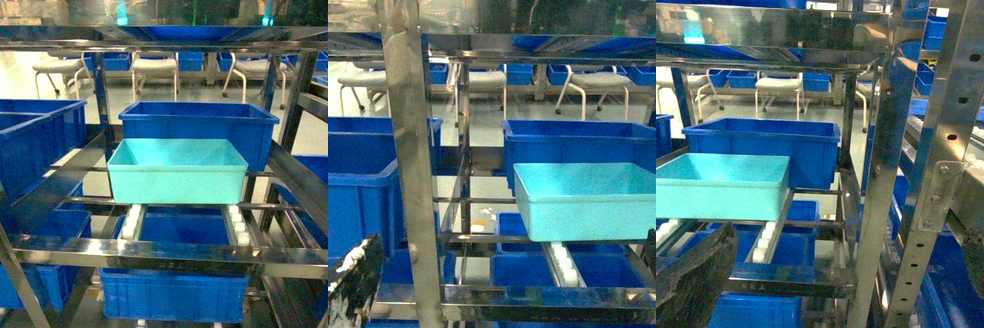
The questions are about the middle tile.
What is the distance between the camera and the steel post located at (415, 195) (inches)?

roughly 16 in

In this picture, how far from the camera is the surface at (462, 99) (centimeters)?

roughly 100 cm

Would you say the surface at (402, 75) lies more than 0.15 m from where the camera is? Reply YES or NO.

YES

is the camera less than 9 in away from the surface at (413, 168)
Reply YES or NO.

NO

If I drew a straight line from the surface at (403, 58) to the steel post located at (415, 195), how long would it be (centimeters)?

roughly 16 cm

